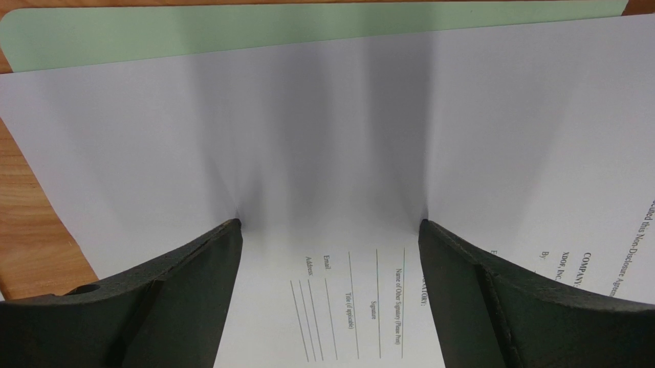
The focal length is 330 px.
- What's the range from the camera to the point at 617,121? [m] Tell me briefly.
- Looking through the camera, the point at 617,121 is about 0.137 m away.
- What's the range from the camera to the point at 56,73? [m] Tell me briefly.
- Looking through the camera, the point at 56,73 is about 0.118 m away.
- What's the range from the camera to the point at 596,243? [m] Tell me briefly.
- Looking through the camera, the point at 596,243 is about 0.169 m away.
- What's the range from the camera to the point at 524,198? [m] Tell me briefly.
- Looking through the camera, the point at 524,198 is about 0.153 m away.
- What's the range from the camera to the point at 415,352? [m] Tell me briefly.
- Looking through the camera, the point at 415,352 is about 0.206 m away.
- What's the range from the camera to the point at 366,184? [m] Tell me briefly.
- Looking through the camera, the point at 366,184 is about 0.145 m away.
